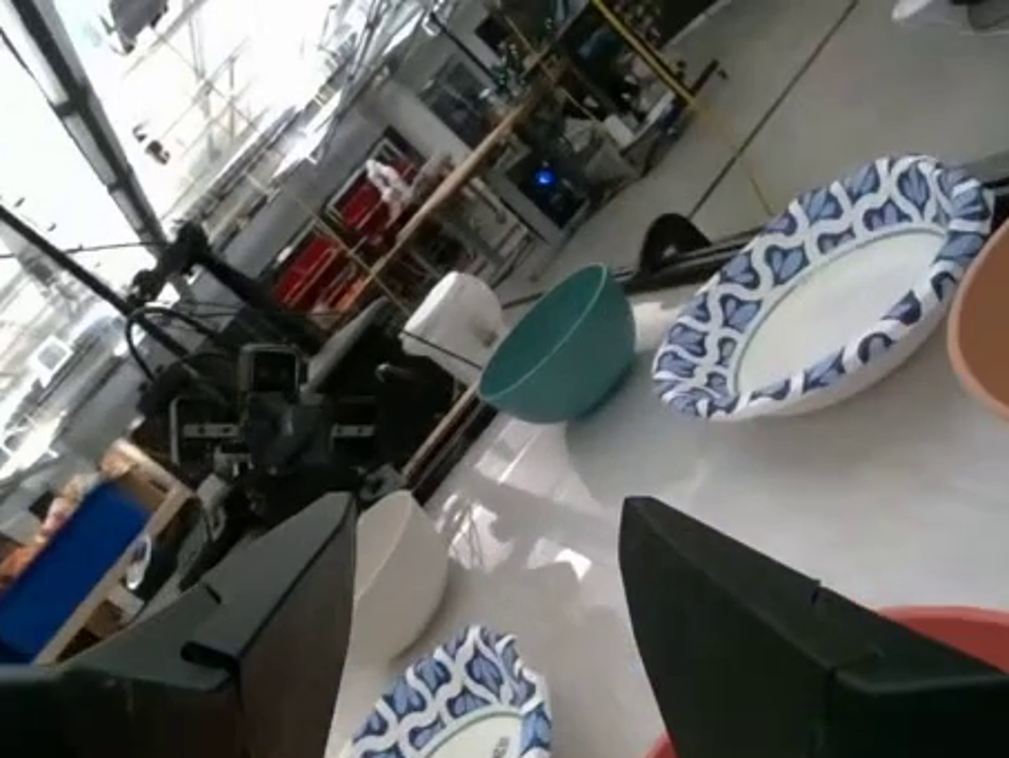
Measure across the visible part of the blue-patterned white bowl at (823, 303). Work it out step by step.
Real size ≈ 16.4 cm
Edges: (704, 416), (963, 173)
Size in pixels = √((963 − 704)² + (416 − 173)²) = 355 px
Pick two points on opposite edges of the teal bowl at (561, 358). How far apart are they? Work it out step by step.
Real size ≈ 13.5 cm
Edges: (510, 415), (624, 293)
Size in pixels = √((624 − 510)² + (415 − 293)²) = 167 px
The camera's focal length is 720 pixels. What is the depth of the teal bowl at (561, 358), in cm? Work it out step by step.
Distance from the camera = focal length × real size / size in pixels = 720 × 13.5 / 167 = 58.2 cm
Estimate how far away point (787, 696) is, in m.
0.06
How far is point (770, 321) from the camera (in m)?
0.43
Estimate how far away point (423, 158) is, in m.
4.49
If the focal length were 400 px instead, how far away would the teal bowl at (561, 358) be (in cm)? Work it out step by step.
Distance from the camera = focal length × real size / size in pixels = 400 × 13.5 / 167 = 32.3 cm
